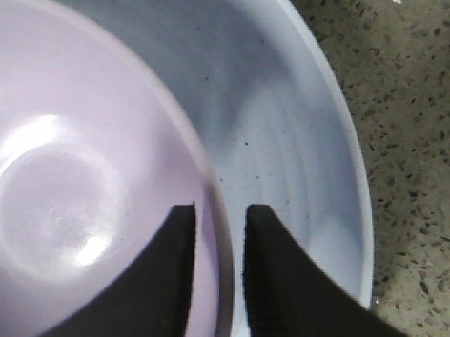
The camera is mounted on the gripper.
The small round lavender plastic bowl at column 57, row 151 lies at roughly 15.7 centimetres from the camera.
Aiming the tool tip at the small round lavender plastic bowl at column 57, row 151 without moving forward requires 5.5 centimetres left and 0.6 centimetres up.
